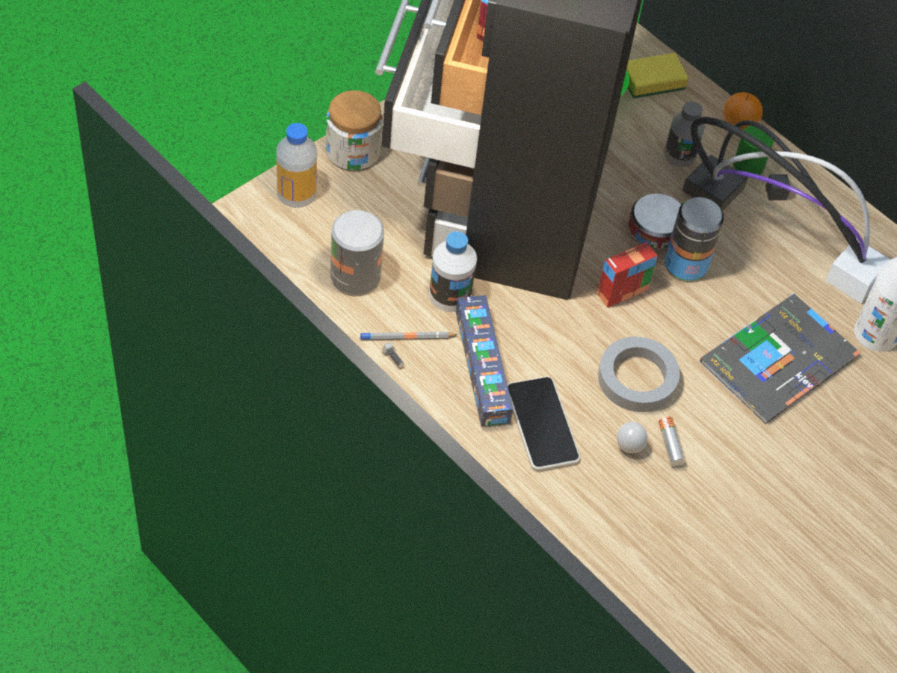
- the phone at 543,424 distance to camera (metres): 2.34
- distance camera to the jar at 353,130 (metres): 2.52
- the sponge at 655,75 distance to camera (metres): 2.72
